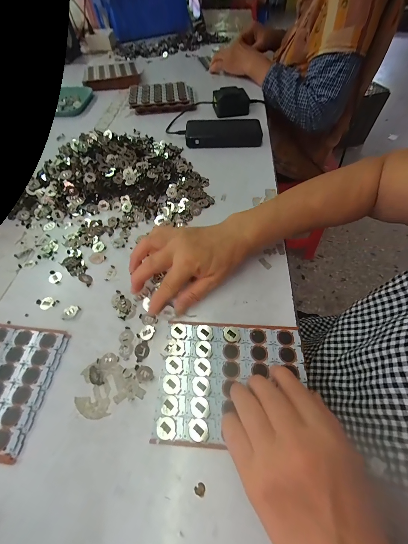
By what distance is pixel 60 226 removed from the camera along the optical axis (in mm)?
358

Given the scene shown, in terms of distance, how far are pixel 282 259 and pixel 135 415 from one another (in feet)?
0.833

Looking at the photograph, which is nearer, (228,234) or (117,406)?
(117,406)

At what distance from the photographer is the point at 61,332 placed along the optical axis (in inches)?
10.41

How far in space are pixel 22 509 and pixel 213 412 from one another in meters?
0.175

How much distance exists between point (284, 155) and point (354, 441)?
0.762 metres

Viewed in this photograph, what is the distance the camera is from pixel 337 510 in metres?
0.134

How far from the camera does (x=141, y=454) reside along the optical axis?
0.204 meters

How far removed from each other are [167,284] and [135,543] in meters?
0.212

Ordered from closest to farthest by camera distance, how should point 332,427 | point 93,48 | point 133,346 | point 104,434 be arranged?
point 332,427
point 104,434
point 133,346
point 93,48

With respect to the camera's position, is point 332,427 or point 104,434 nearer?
point 332,427

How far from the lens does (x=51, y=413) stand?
0.223m

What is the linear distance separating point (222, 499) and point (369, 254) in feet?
4.525

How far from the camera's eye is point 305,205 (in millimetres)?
273

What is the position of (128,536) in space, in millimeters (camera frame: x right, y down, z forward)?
(-59, 207, 178)

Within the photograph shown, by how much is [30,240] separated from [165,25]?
932 mm

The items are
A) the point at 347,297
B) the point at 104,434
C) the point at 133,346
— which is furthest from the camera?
the point at 347,297

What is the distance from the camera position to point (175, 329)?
0.260 meters

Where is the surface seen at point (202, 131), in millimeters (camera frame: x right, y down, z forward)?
(-3, -293, 473)

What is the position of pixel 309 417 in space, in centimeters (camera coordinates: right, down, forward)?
(7.6, 10.5, 16.4)

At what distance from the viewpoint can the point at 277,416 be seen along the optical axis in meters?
0.170

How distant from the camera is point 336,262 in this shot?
4.001ft

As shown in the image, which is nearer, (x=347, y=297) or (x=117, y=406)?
(x=117, y=406)
